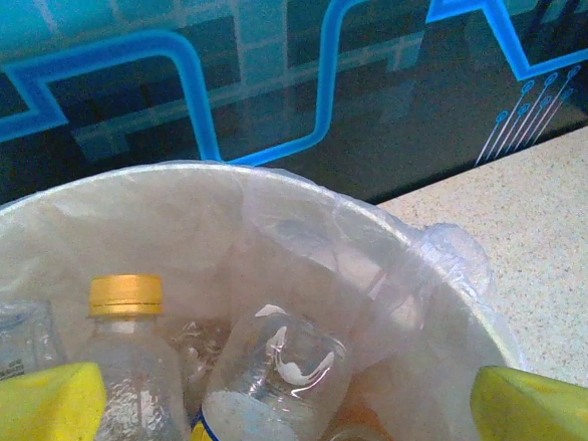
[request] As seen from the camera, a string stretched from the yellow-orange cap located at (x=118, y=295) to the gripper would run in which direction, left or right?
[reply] right
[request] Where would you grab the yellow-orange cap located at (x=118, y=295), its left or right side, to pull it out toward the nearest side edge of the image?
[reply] left
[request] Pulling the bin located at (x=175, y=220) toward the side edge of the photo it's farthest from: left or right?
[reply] right
